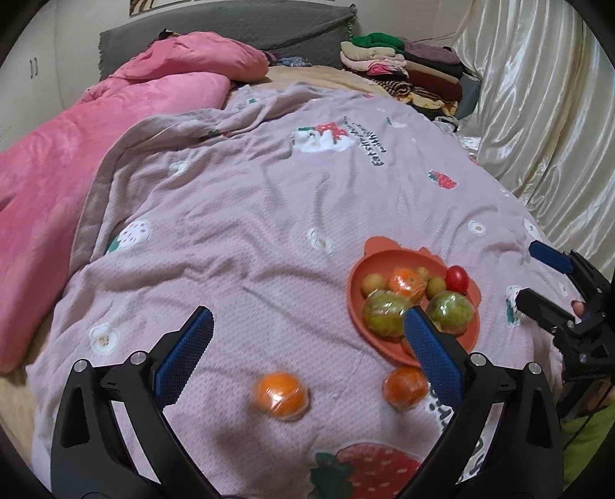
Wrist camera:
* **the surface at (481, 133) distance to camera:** 42.4 inches
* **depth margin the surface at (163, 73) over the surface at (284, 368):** 12.5 inches
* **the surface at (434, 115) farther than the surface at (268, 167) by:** 39.4 inches
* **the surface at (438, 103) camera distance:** 51.6 inches
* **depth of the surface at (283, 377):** 5.9 inches
